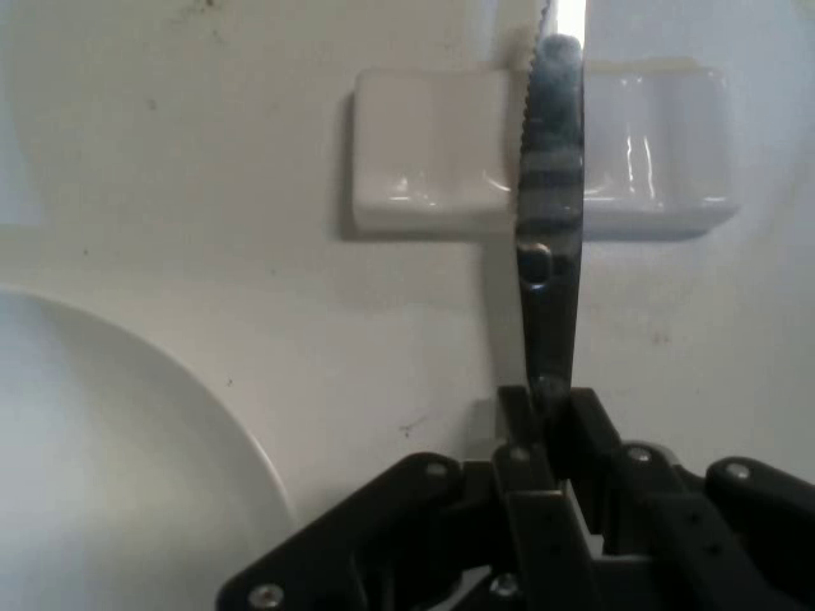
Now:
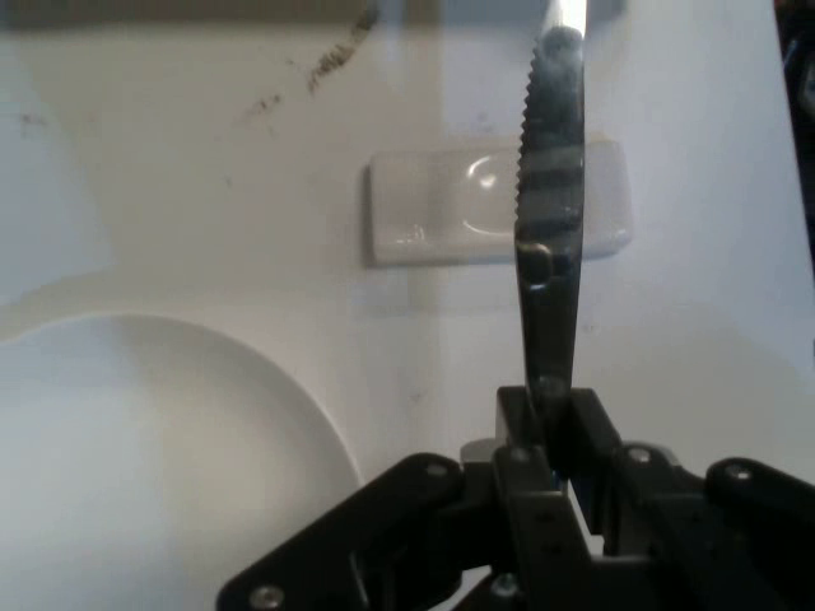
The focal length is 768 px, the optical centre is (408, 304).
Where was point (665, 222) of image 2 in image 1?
[774, 191]
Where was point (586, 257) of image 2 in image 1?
[661, 237]
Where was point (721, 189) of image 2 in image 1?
out of view
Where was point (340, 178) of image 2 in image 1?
[314, 110]
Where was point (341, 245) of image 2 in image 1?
[311, 204]
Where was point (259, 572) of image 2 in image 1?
on the gripper
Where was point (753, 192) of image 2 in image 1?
out of view
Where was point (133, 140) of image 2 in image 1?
[23, 44]
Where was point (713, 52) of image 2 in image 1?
out of view
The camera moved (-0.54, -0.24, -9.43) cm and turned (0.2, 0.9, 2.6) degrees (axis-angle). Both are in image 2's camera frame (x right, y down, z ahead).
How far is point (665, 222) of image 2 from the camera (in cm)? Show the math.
Match in image 1: (774, 191)
Lens distortion: small
Without the rotation = (774, 191) rotated by (-0.2, -0.9, -2.6) degrees = (754, 178)
Shift in x = 754 - 665 = 89 px
Pixels from centre = 754 - 408 = 346 px
Depth = (focal length · move right - pixels from centre · move ahead) / shift = (768 · (-0.54) - 346 · (-9.43)) / 89 = (-414.72 - (-3262.78)) / 89 = 2848.06 / 89 = 32.0 cm
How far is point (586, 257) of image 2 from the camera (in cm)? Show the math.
Match in image 1: (661, 237)
Lens distortion: small
Without the rotation = (661, 237) rotated by (-0.2, -0.9, -2.6) degrees = (644, 229)
Shift in x = 644 - 586 = 58 px
Pixels from centre = 644 - 408 = 236 px
Depth = (focal length · move right - pixels from centre · move ahead) / shift = (768 · (-0.54) - 236 · (-9.43)) / 58 = (-414.72 - (-2225.48)) / 58 = 1810.76 / 58 = 31.2 cm
